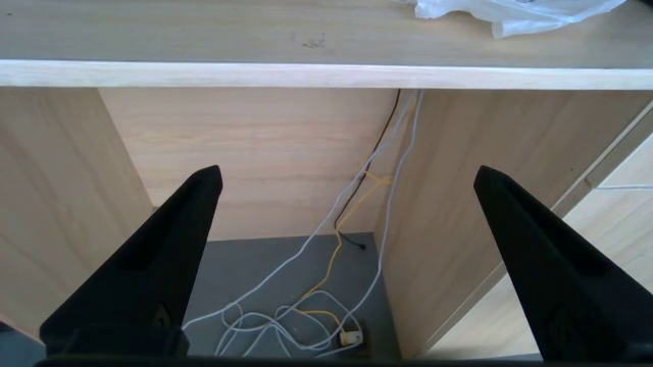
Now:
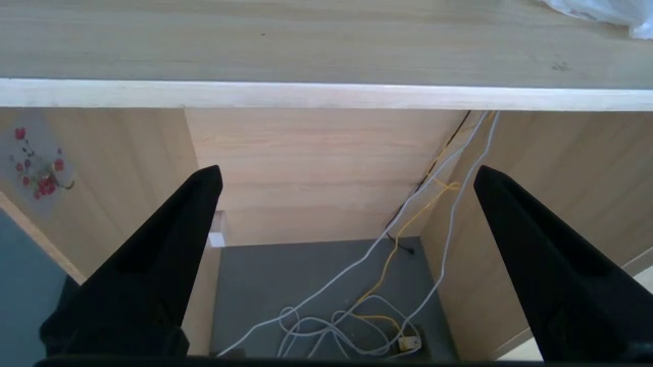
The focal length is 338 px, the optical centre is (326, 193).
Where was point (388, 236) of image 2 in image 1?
[338, 231]
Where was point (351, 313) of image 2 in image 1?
[295, 308]
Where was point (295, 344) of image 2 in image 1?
[235, 339]
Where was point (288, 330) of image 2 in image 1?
[229, 326]
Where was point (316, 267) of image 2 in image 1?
[265, 262]
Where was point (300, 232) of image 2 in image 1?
[249, 228]
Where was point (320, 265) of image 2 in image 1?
[270, 260]
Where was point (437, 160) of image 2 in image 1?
[374, 154]
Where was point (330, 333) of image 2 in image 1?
[271, 329]
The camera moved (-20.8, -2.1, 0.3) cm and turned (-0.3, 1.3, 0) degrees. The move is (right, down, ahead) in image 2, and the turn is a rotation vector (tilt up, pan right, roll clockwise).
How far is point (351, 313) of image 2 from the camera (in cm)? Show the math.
Same point in image 1: (295, 308)
Lens distortion: small
Without the rotation = (295, 308) rotated by (0.3, -1.3, 0) degrees = (287, 306)
Disparity in x = 287 - 351 = -64 px
Pixels from centre = 287 - 326 = -39 px
Depth = (focal length × move right - pixels from centre × move ahead) / disparity = (338 × (-20.8) - (-39) × 0.3) / (-64) = (-7030.4 - (-11.7)) / (-64) = -7018.7 / (-64) = 109.7 cm
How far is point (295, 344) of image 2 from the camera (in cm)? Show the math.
Same point in image 1: (235, 339)
Lens distortion: small
Without the rotation = (235, 339) rotated by (0.3, -1.3, 0) degrees = (227, 338)
Disparity in x = 227 - 295 = -68 px
Pixels from centre = 227 - 326 = -99 px
Depth = (focal length × move right - pixels from centre × move ahead) / disparity = (338 × (-20.8) - (-99) × 0.3) / (-68) = (-7030.4 - (-29.7)) / (-68) = -7000.7 / (-68) = 103.0 cm
